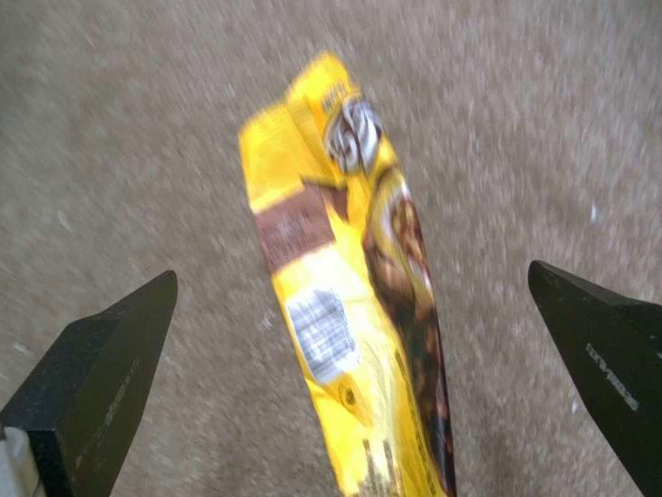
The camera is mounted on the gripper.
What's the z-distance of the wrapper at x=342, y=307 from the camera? 17.9 centimeters
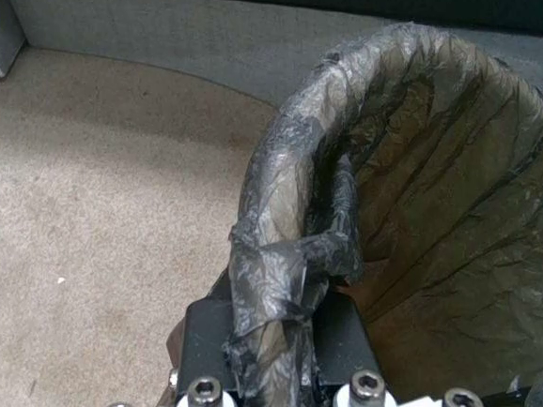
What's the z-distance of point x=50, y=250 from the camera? 62.8 centimeters
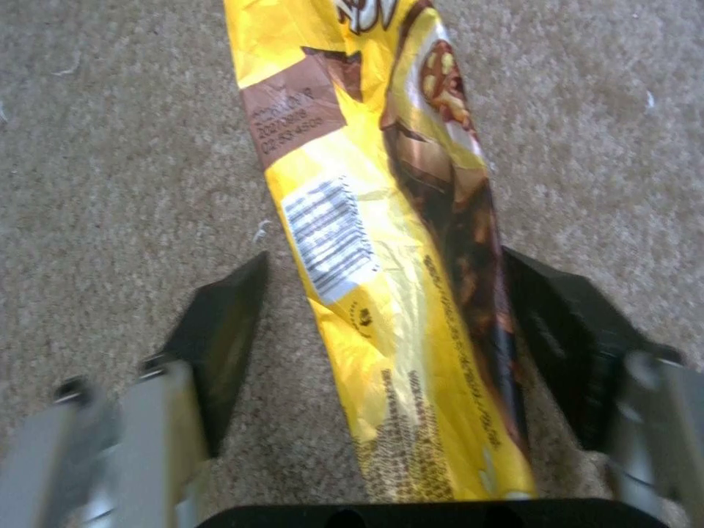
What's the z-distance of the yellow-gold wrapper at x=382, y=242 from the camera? 11.4 centimeters
